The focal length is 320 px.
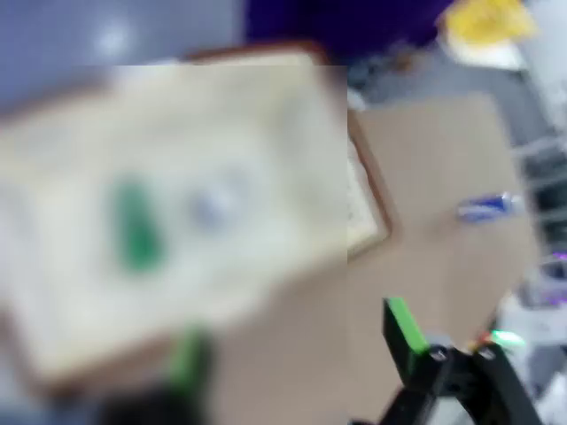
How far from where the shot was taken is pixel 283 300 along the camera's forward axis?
19.83 inches

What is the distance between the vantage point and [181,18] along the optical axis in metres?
1.511

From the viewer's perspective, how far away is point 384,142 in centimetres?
69.5

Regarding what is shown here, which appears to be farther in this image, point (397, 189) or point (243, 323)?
point (397, 189)

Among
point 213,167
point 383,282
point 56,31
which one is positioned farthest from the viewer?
point 56,31

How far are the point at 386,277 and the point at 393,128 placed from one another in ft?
1.176

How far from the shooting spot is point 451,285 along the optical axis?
2.336 ft

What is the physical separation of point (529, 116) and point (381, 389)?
294.3cm

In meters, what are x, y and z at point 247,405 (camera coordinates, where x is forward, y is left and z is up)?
(0.435, 0.048, -0.284)

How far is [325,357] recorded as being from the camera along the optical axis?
0.515 m

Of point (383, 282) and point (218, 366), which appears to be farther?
point (383, 282)

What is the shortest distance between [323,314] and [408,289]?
22.7 centimetres

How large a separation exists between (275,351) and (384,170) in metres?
0.439

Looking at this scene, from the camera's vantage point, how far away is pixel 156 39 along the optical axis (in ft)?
4.663

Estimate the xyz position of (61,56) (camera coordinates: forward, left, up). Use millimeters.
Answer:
(1176, 1067, 803)

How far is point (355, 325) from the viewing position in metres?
0.558

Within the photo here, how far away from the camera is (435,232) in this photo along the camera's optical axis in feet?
2.356

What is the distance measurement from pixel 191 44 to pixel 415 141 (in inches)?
52.55

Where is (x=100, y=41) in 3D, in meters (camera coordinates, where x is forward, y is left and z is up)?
(1.281, 0.907, 0.908)

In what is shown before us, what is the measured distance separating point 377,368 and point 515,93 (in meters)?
2.984

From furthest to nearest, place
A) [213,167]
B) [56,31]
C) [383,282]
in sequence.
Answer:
[56,31]
[383,282]
[213,167]

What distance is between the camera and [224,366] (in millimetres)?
435

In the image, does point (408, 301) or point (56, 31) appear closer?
point (408, 301)
